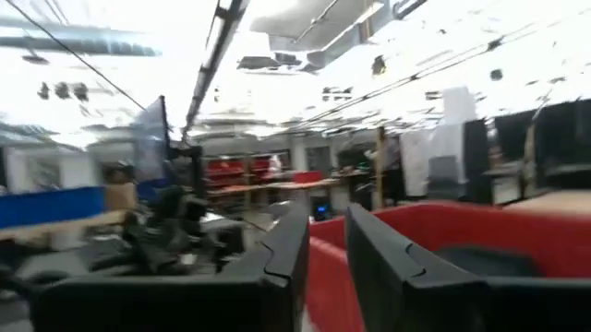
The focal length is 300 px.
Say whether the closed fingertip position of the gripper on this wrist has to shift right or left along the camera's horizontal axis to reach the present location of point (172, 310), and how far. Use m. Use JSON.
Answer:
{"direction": "left", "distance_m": 0.025}

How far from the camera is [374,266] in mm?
80

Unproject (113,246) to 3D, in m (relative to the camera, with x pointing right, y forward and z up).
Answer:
(-0.687, 1.104, -0.295)

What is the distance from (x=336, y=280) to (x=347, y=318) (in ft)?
0.196

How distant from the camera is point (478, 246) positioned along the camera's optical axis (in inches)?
26.52

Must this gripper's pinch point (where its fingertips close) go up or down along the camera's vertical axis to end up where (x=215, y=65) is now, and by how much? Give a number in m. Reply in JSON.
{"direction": "up", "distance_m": 0.988}

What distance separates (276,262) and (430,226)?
2.685ft

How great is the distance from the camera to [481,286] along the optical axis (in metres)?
0.042

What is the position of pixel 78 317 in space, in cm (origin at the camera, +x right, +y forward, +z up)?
(-2.6, 3.6, -1.8)

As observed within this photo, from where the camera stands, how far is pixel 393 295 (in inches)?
2.73

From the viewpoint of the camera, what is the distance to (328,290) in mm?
542

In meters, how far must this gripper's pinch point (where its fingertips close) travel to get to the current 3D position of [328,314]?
0.513

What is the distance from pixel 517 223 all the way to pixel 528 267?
8.7cm

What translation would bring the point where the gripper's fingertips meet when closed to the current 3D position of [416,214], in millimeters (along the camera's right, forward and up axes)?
(312, 701, -109)

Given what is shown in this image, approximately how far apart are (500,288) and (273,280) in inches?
1.45

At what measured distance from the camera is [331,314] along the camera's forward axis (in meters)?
0.539

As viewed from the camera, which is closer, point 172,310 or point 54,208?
point 172,310

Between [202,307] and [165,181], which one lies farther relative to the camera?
[165,181]

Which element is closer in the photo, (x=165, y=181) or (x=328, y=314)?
(x=328, y=314)

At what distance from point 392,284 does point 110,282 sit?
0.058 metres

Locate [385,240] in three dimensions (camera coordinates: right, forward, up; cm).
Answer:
(2.2, 7.6, -1.9)

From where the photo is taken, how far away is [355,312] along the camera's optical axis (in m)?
0.452

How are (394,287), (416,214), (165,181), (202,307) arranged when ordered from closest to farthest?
1. (202,307)
2. (394,287)
3. (416,214)
4. (165,181)

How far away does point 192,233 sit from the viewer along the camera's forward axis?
635 millimetres

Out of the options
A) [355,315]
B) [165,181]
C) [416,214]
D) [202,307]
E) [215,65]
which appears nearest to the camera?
[202,307]

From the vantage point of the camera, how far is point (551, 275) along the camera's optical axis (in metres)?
0.557

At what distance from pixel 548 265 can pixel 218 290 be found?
73.4 centimetres
